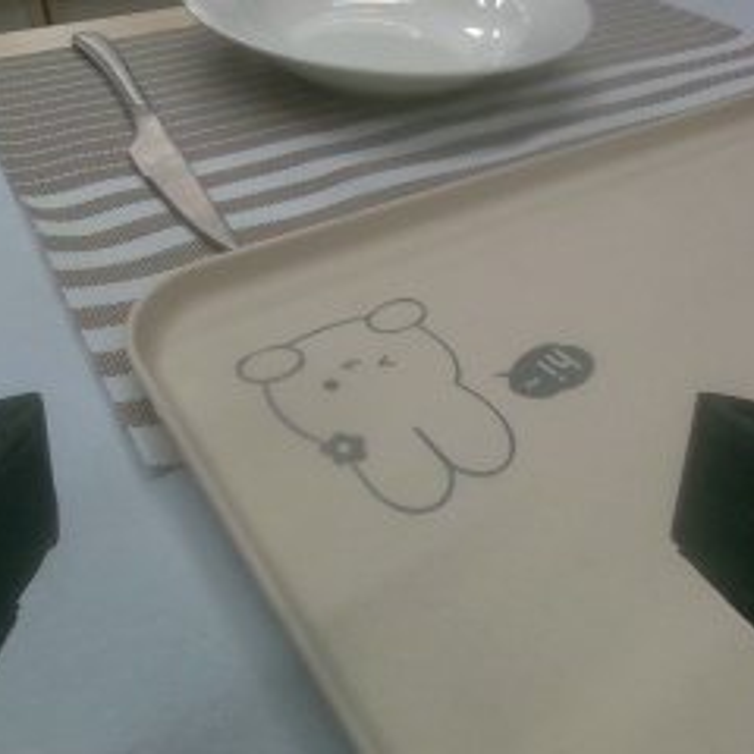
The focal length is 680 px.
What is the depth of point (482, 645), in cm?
15.2
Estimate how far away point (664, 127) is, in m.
0.31
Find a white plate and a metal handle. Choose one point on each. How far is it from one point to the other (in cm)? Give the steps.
White plate: at (366, 45), depth ~ 37.5 cm
Metal handle: at (92, 45), depth ~ 37.0 cm
Difference in the image plane ~ 15.0 cm
Depth difference = 37.5 - 37.0 = 0.5 cm
Straight-line distance = sqrt(difference in the image plane**2 + depth difference**2) = sqrt(15.0**2 + 0.5**2) = 15.0 cm
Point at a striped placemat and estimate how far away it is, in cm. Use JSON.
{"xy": [303, 152], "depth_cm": 30.1}
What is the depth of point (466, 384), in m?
0.20
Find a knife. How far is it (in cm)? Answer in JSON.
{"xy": [155, 152], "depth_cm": 29.4}
